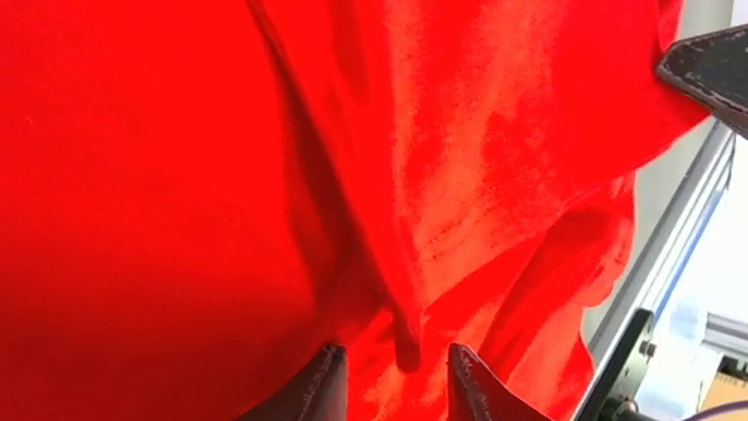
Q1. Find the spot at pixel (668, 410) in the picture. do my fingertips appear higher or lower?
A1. The fingertips are higher in the picture.

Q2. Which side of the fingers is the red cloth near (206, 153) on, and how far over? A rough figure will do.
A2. About 3 cm left, I think.

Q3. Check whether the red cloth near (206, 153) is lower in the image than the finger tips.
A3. No.

